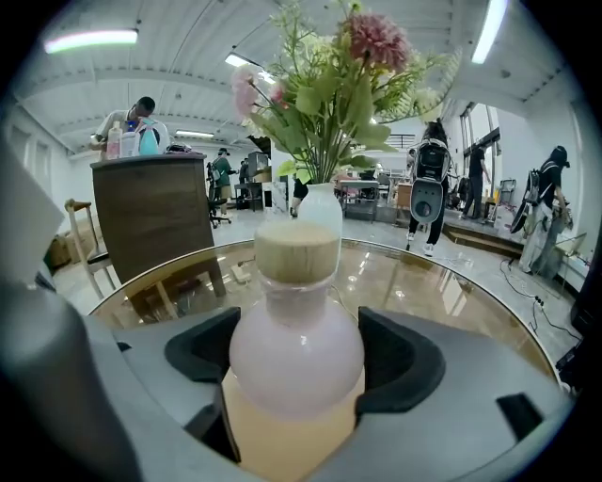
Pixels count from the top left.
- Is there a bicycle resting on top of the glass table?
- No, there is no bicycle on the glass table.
- What's the z-distance of the point at (289, 198) from the camera (metres)? No need to be exact.
- 3.6 meters
- How far does the camera sit from the point at (238, 228) (metres)? No need to be exact.
- 2.2 meters
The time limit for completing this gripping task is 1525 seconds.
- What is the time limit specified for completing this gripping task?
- 1525 seconds.
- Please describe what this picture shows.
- A gripper's jaws surround a pale, rounded bottle with a wooden top at a round glass table, with a vase of flowers behind it and several people working in a bright, white-walled room.
